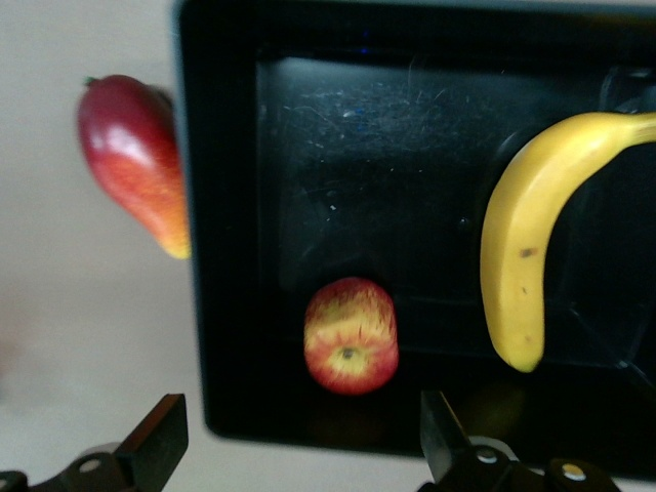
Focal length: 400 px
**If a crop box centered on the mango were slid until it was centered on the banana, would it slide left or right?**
right

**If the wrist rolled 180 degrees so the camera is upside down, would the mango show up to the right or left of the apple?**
right

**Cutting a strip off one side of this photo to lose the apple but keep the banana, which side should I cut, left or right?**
left

